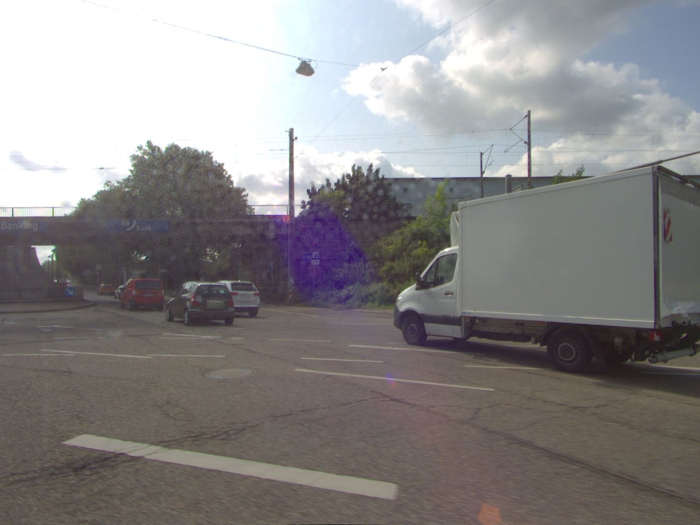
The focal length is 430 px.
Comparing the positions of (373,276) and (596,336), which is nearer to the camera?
(596,336)

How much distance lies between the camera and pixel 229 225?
34.5 m

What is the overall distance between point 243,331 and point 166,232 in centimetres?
2358

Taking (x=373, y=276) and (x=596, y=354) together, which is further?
(x=373, y=276)

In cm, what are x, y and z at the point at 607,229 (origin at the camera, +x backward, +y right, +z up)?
(-682, 396, 48)

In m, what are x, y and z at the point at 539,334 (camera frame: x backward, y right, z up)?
(-7.93, 3.42, -1.26)

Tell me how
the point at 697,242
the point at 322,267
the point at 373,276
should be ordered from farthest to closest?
the point at 322,267 > the point at 373,276 > the point at 697,242

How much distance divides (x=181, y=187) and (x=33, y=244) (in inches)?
1077

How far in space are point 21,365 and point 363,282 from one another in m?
22.0

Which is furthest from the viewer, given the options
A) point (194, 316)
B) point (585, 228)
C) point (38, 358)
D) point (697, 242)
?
point (194, 316)

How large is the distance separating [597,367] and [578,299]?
2291 mm

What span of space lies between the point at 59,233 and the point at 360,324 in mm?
29900

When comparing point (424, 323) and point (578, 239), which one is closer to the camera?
point (578, 239)

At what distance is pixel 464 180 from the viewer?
61.0 m

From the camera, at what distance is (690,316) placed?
23.5ft

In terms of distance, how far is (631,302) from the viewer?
651 centimetres

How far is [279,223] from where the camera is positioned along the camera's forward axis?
3386cm

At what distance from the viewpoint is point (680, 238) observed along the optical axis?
729 centimetres

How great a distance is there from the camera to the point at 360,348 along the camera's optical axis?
10.4 meters

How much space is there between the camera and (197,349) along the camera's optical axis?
9.81 metres

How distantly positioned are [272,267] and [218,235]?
5.27 meters

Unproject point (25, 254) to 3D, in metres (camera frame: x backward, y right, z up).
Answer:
(-34.25, -26.78, 0.66)

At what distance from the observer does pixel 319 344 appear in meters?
11.0
